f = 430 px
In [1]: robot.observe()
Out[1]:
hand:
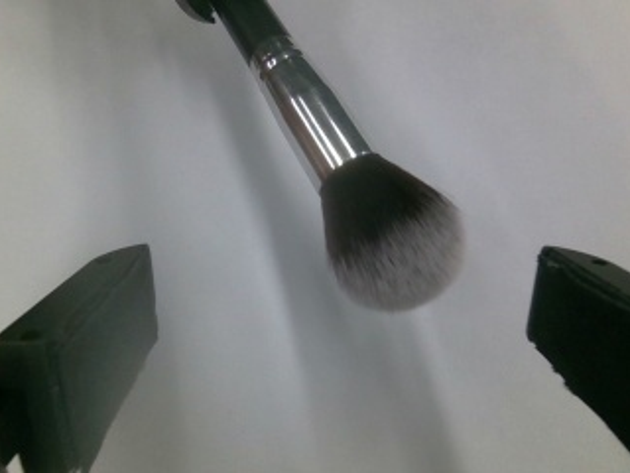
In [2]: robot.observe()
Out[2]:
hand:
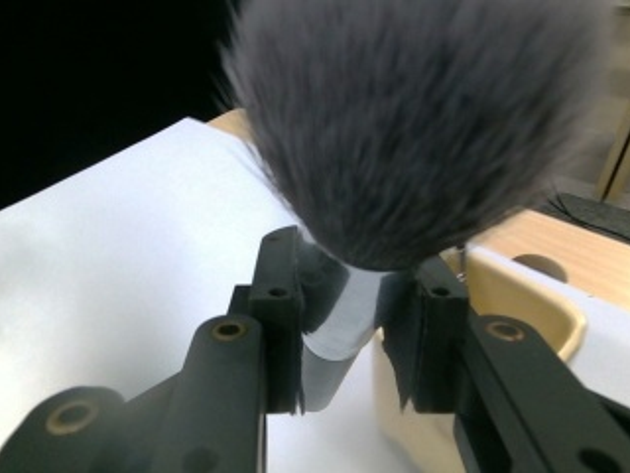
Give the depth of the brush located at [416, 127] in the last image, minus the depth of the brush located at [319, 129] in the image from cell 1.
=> -0.06 m
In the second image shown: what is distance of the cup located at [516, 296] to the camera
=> 0.23 m
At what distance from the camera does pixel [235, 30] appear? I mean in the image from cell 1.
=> 0.14 m
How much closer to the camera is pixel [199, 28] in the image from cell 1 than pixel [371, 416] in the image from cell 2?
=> 0.08 m
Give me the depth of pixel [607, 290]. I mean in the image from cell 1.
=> 0.08 m
